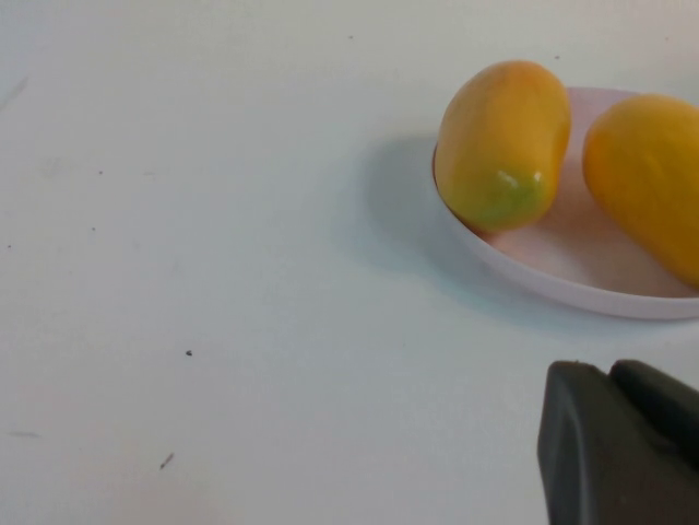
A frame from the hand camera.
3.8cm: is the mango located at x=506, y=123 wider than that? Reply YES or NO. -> YES
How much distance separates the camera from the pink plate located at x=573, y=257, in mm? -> about 318mm
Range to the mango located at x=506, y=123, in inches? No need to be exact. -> about 12in
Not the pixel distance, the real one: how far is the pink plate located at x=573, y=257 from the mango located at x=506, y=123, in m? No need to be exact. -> about 0.07m
